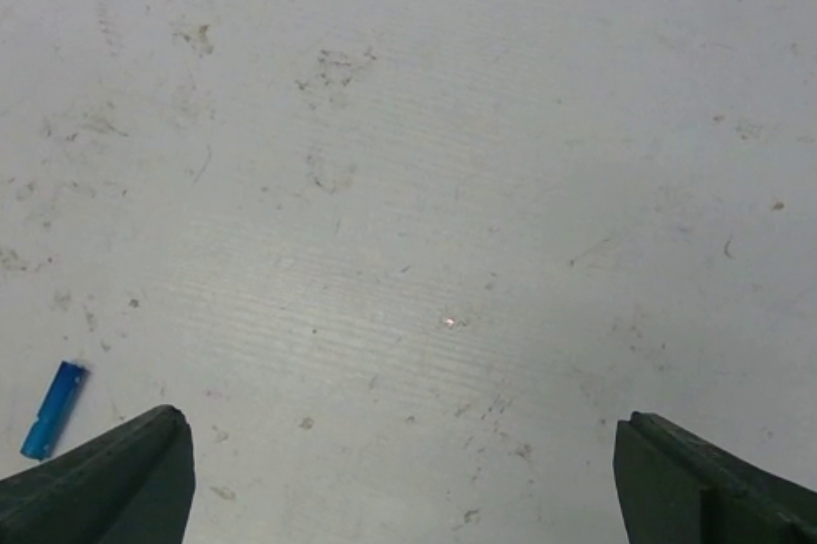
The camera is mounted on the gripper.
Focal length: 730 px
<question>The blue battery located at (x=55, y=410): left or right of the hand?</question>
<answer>Left for the blue battery located at (x=55, y=410).</answer>
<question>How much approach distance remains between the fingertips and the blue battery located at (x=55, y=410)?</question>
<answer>8.8 cm or so.</answer>
